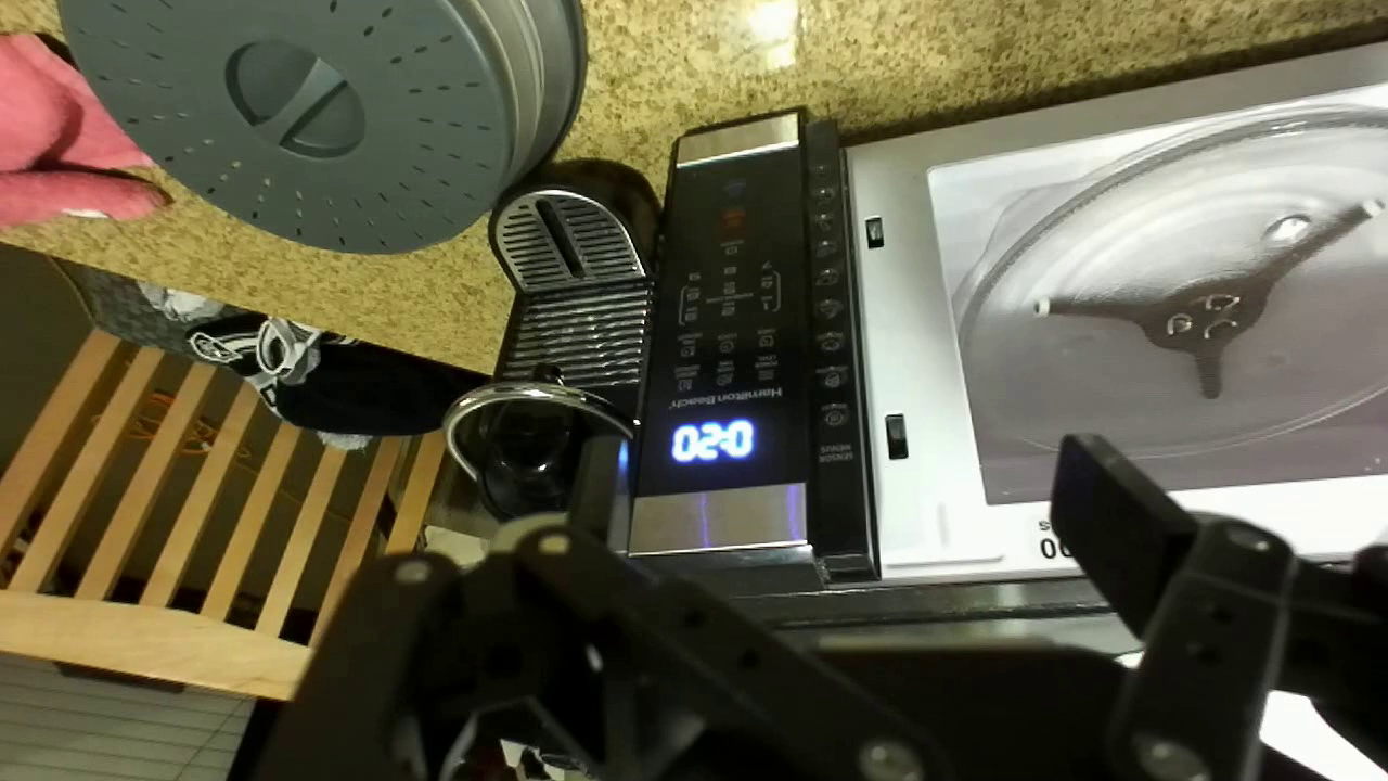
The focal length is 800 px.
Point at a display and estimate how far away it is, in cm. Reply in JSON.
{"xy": [710, 440], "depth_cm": 33.6}
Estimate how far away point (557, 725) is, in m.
0.111
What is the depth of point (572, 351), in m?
0.503
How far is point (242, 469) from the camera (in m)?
1.038
